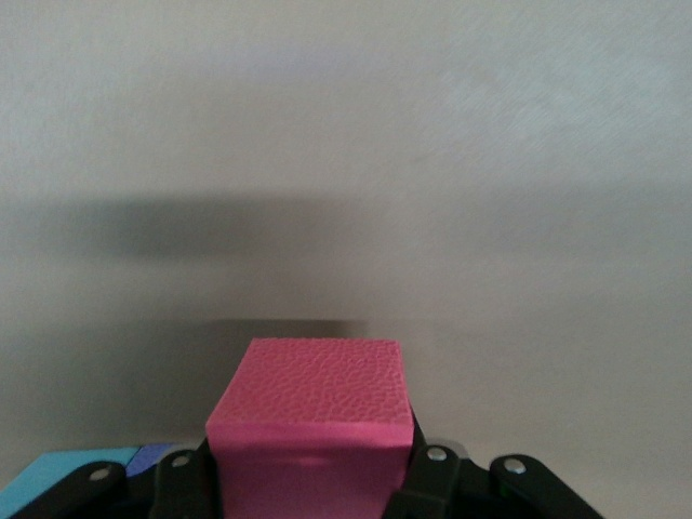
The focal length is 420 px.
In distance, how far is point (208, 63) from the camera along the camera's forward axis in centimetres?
18.5

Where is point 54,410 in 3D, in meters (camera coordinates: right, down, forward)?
(-0.165, 0.084, 0.233)

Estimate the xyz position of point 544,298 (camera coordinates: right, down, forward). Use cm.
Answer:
(9.5, 1.8, 20.3)

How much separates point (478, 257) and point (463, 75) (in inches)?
3.24

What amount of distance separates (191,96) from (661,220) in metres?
0.223

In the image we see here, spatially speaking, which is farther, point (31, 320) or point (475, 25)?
point (31, 320)

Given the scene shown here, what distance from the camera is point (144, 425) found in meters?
0.232

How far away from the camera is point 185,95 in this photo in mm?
189

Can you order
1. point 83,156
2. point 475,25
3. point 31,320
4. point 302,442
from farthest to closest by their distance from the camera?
point 31,320 → point 83,156 → point 475,25 → point 302,442

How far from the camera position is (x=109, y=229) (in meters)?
0.206

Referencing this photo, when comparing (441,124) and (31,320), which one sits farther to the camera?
(31,320)

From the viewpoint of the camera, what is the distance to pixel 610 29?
0.571ft

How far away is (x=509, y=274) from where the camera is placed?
200 millimetres

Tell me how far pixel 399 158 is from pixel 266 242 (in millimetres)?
74

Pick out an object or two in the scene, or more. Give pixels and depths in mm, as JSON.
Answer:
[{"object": "carried red block", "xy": [315, 427], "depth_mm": 109}]

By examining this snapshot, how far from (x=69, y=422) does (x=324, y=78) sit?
0.760 ft

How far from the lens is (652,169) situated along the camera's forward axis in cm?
18.6

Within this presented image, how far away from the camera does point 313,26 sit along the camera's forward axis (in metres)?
0.179
